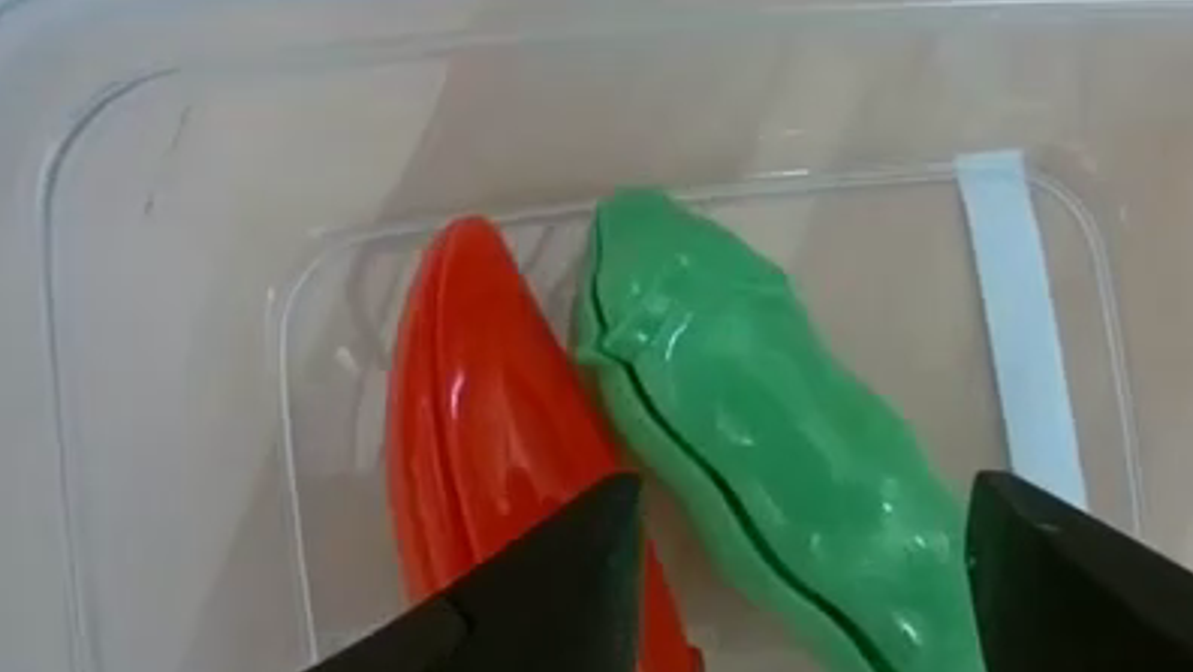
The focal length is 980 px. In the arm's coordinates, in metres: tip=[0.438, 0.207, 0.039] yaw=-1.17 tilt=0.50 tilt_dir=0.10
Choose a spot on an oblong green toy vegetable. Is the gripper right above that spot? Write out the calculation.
Oblong green toy vegetable: pixel (781, 450)
Spot straight below the gripper: (786, 510)
Gap right in the image ~ -0.001 m
Gap up in the image ~ 0.008 m
Image right, in the arm's axes = (cos(yaw), sin(yaw)) = (cos(-1.17), sin(-1.17)) = (0.390, -0.921)
Image up, in the arm's axes = (-sin(yaw), cos(yaw)) = (0.921, 0.390)
Move = gap right * image right + gap up * image up = -0.001 * (0.390, -0.921) + 0.008 * (0.921, 0.390) = (0.007, 0.004) m
Goal = tip + move = (0.438, 0.207) + (0.007, 0.004) = (0.445, 0.211) m
Distance to move = sqrt(0.007**2 + 0.004**2) = 0.008 m
Lined up (within 0.02 m)? 0.008 < 0.02, so yes
